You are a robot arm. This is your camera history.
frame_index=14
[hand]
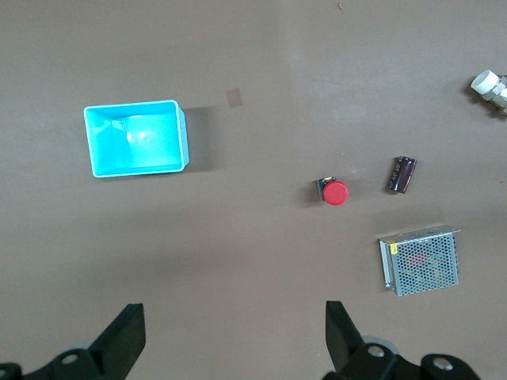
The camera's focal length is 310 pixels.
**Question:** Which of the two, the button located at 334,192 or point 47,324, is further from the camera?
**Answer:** point 47,324

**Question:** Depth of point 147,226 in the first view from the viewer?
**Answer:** about 0.563 metres

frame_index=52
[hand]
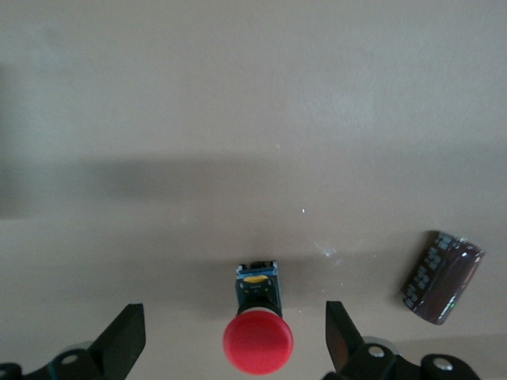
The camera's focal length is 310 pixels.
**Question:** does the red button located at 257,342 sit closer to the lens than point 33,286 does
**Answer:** yes

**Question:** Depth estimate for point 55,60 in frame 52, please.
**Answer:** about 0.210 metres

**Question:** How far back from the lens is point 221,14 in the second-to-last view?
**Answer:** about 0.509 metres

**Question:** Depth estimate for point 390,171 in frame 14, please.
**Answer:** about 0.547 metres

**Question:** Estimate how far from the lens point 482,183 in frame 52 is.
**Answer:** about 0.221 metres

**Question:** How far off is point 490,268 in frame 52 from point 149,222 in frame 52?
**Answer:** about 0.263 metres

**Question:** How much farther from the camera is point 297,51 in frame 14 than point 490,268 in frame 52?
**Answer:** 0.283 metres

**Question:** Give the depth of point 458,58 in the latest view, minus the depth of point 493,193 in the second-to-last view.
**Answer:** -0.347 metres

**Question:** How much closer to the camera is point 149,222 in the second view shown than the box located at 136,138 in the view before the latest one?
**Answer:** 0.308 metres

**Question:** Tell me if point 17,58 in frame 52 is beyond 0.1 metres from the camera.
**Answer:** yes

